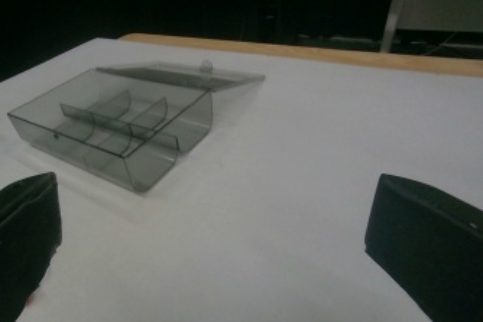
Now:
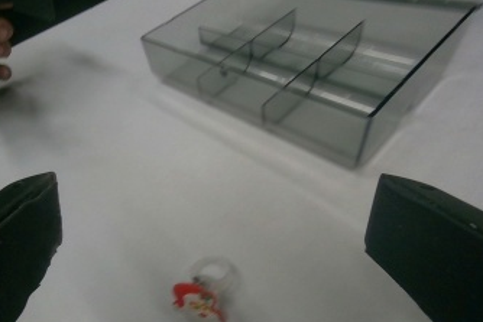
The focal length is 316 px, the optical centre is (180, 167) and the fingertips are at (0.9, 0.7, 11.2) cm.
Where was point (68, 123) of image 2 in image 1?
out of view
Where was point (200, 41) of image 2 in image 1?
[63, 113]
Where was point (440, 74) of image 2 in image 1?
[209, 129]
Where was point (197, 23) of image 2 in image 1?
[58, 101]
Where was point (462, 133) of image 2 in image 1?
[209, 165]
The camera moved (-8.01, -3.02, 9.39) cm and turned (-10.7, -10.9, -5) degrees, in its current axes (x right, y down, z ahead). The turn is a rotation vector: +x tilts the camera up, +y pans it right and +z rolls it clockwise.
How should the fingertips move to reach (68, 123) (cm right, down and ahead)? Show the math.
In image 1: out of view, so can't triangulate
Depth by eye ≈ 27.4 cm
Right of the camera = (x − centre x) × depth ÷ focal length = (68 − 180) × 27.4 ÷ 316 = -9.7 cm
Down from the camera = (y − centre y) × depth ÷ focal length = (123 − 167) × 27.4 ÷ 316 = -3.8 cm
From the fingertips = (right, down, depth) − fingertips = (-9.7, -3.8, 27.4) − (0.9, 0.7, 11.2) = (-10.6, -4.5, 16.2) cm
Would the fingertips close on that exact spot? no
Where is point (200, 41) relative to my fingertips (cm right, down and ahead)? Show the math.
In image 1: (63, 113)
Lens distortion: small
Corrected for the turn = (63, 113) rotated by (10.7, 10.9, 5) degrees = (131, 46)
Shift in x = 131 − 200 = -69 px
Pixels from centre = 131 − 180 = -49 px
Depth = (focal length × move right − pixels from centre × move ahead) ÷ shift = (316 × (-8.01) − (-49) × 9.39) ÷ (-69) = (-2531.16 − (-460.11)) ÷ (-69) = -2071.05 ÷ (-69) = 30.0 cm
Right of the camera = (x − centre x) × depth ÷ focal length = (200 − 180) × 30.0 ÷ 316 = 1.9 cm
Down from the camera = (y − centre y) × depth ÷ focal length = (41 − 167) × 30.0 ÷ 316 = -12.0 cm
From the fingertips = (right, down, depth) − fingertips = (1.9, -12.0, 30.0) − (0.9, 0.7, 11.2) = (1.0, -12.7, 18.8) cm
Would the fingertips close on that exact spot? no
